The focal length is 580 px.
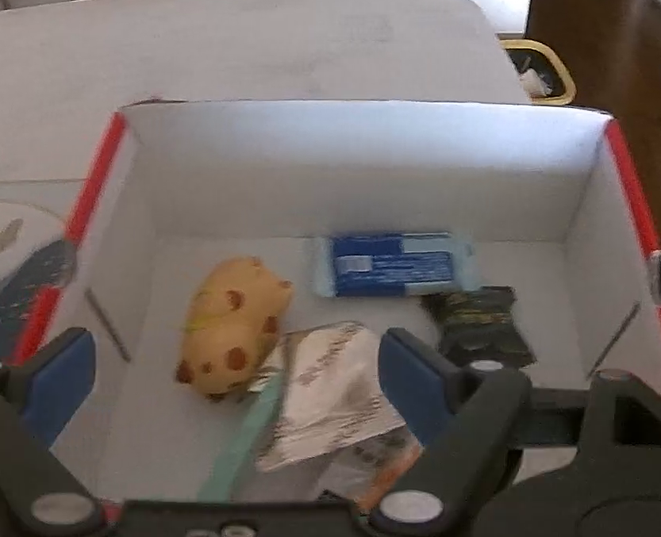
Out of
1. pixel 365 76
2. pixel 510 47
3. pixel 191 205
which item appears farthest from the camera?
pixel 510 47

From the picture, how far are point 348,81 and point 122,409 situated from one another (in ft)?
1.069

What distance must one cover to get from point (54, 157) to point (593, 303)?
0.414m

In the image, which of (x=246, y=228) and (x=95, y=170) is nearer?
(x=95, y=170)

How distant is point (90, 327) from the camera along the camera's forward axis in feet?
0.891

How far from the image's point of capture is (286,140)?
12.56 inches

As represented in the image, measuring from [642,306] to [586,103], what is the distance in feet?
5.356

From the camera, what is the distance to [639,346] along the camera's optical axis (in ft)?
0.821

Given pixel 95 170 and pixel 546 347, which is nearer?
pixel 95 170

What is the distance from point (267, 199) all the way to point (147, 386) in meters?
0.133

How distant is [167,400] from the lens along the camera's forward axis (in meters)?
0.318

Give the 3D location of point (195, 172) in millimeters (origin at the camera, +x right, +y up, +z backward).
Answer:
(-79, 57, -340)

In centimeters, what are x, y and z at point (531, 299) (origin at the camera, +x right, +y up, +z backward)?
(12.6, -2.1, -35.4)

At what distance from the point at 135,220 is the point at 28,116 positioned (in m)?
0.243

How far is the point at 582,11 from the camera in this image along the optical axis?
6.460ft

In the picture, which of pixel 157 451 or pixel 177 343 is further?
pixel 177 343

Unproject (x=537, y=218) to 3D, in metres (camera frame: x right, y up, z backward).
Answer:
(0.132, 0.029, -0.359)

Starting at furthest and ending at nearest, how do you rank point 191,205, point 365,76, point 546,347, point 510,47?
point 510,47
point 365,76
point 191,205
point 546,347

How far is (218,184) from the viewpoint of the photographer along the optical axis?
346mm

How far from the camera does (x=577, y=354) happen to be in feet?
1.086

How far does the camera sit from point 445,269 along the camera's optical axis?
34.7cm

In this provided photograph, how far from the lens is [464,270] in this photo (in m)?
0.348

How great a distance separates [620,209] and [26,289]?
0.369m
